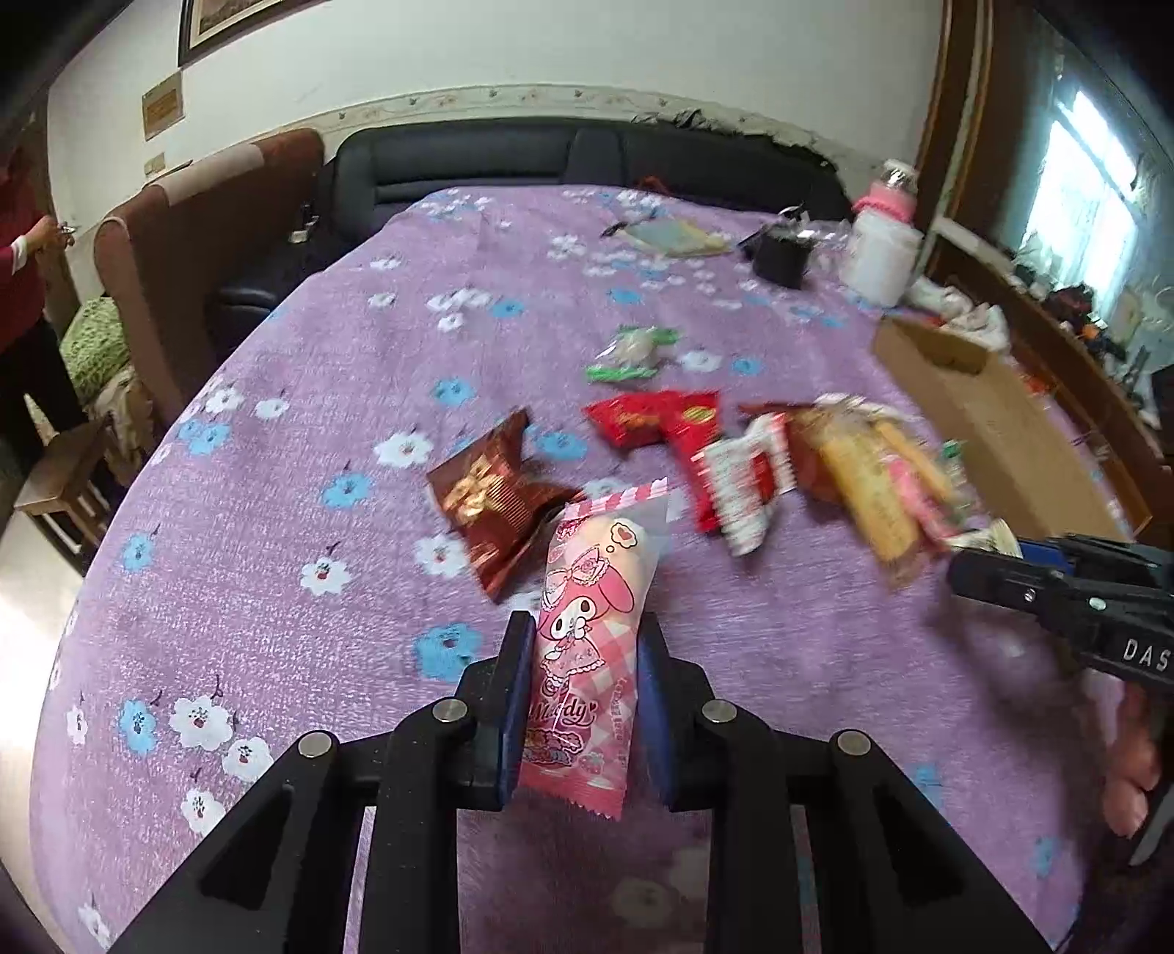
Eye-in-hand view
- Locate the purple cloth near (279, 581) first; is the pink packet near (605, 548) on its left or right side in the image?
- Right
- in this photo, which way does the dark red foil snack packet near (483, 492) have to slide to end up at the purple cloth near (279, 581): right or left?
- Left
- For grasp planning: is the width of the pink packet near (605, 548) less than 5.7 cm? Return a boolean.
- True
